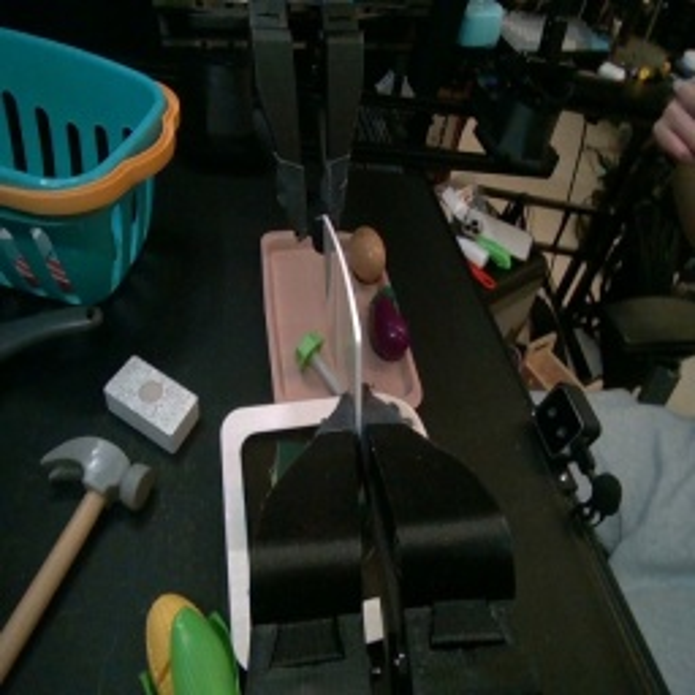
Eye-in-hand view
viewer distance to the surface at [71, 495] = 0.319 m.
viewer distance to the surface at [498, 449] = 0.425 m.
viewer distance to the surface at [267, 528] = 0.078 m.
viewer distance to the surface at [71, 71] = 0.443 m.
viewer distance to the surface at [416, 552] = 0.075 m.
viewer distance to the surface at [207, 509] = 0.334 m.
